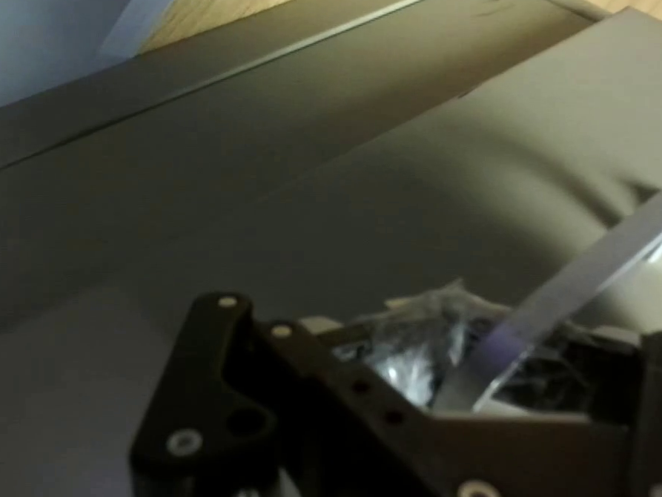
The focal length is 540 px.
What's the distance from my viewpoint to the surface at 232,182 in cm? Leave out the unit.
23.3

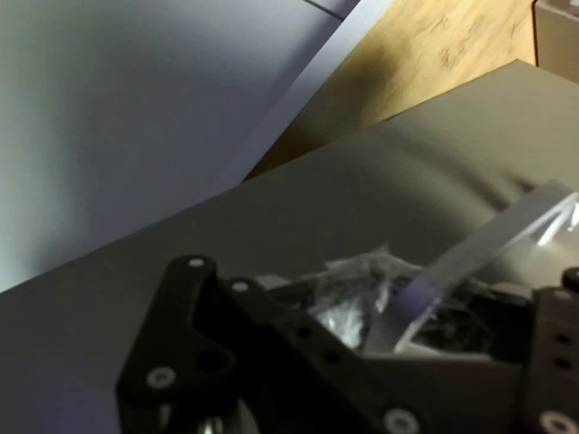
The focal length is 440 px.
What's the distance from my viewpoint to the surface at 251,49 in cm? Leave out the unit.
40.8

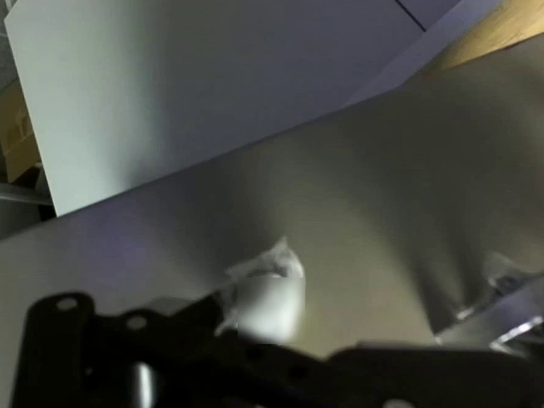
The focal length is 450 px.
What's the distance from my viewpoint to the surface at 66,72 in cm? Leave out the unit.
67.0

